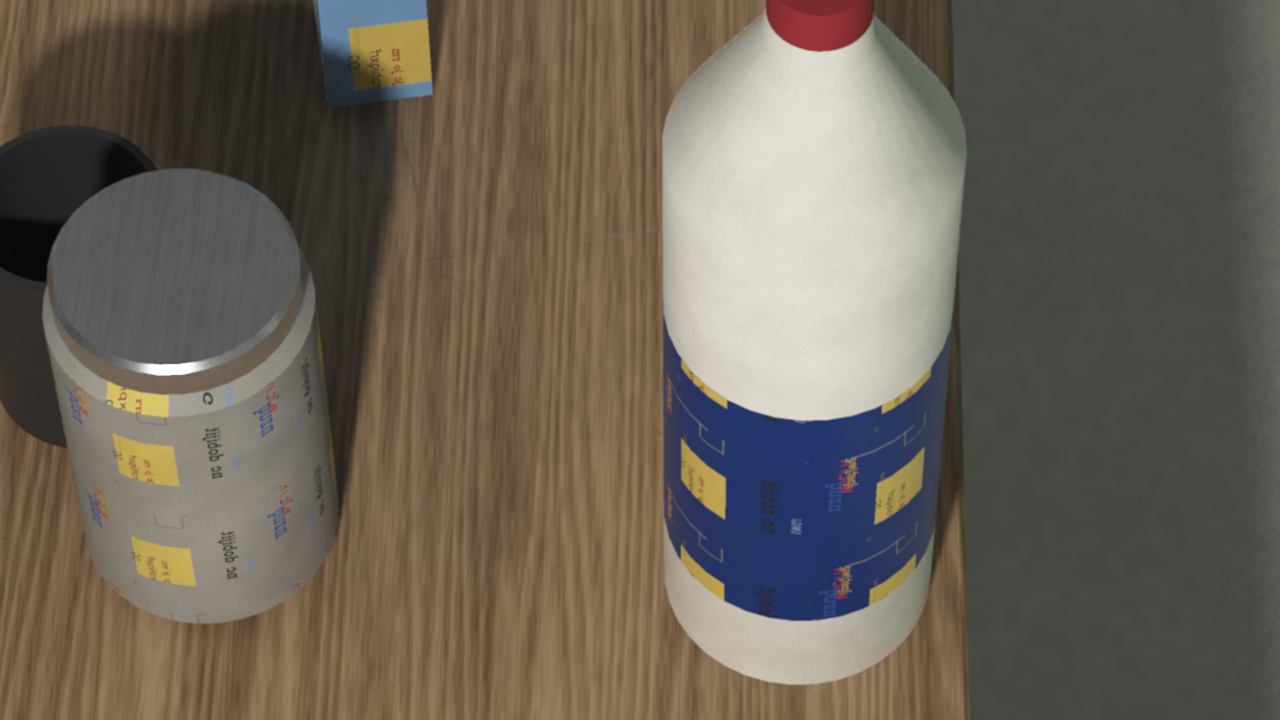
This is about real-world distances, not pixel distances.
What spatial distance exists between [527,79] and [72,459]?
0.256 meters

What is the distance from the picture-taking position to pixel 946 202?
4.348ft

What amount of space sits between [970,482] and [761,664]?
0.970 metres

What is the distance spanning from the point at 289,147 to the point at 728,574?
0.267m

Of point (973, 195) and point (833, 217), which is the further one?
point (973, 195)

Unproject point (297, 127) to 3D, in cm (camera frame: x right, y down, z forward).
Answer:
(-12.1, -8.2, 163.6)

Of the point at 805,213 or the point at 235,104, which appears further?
the point at 235,104

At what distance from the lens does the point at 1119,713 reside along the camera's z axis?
7.804ft

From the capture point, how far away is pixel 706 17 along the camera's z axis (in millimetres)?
1662

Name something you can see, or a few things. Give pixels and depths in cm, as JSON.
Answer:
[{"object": "jar", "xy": [192, 394], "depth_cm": 141.2}]

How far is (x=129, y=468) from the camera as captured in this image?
1.443 metres

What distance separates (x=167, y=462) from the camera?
143.4cm

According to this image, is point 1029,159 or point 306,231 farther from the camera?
point 1029,159

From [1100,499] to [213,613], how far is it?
3.340 ft

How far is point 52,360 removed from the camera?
1434mm

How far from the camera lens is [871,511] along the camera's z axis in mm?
1428

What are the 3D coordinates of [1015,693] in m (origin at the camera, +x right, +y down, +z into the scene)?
(0.193, 0.172, 2.386)

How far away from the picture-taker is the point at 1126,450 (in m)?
2.470
